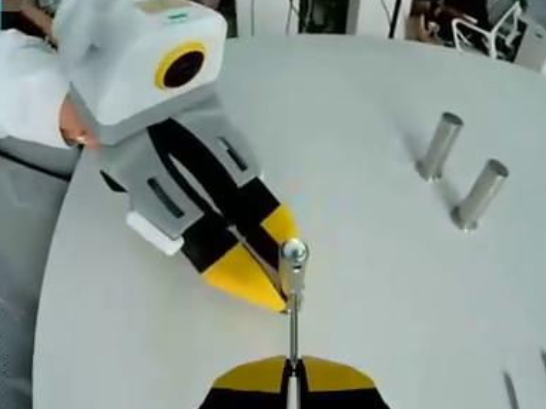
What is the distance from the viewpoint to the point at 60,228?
221mm

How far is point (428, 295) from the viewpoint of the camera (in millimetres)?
183

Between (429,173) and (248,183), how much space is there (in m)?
0.176

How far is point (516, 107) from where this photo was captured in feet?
1.241

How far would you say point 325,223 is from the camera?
0.223 meters

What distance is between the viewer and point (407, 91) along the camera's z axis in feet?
1.182

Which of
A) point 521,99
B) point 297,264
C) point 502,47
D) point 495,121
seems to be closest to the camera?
point 297,264

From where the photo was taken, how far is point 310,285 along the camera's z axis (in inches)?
7.51

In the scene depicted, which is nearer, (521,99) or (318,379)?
(318,379)

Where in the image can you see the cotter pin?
(294,325)

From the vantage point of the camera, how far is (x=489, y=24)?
1361mm

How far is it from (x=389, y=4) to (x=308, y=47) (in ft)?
5.619

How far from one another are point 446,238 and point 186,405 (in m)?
0.222

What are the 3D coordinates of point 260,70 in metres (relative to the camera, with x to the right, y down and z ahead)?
(-0.018, -0.184, 0.385)

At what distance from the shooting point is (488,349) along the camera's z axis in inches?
5.99

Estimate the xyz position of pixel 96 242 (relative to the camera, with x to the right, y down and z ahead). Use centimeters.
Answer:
(-14.2, 2.9, 21.2)

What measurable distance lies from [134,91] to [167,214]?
0.061 meters

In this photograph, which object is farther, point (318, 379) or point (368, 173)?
point (368, 173)
